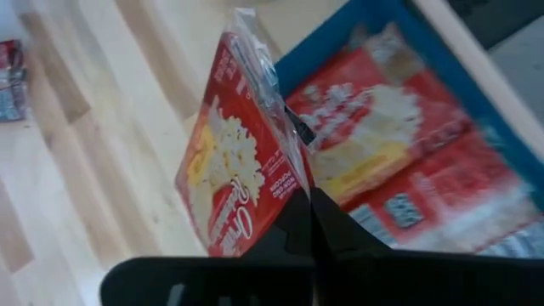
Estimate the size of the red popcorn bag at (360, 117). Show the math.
Physical span ≈ 10.4 cm
Edges: (309, 149), (432, 74)
Span in pixels = √((432 - 309)² + (149 - 74)²) = 144 px
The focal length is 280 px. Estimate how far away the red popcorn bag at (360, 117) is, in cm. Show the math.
Distance = focal length · physical span / span in pixels = 280 · 10.4 / 144 = 20.2 cm
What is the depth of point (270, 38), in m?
0.290
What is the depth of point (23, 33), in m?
0.374
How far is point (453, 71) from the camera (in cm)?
20.6
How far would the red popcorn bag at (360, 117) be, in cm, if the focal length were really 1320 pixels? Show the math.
Distance = focal length · physical span / span in pixels = 1320 · 10.4 / 144 = 95.3 cm
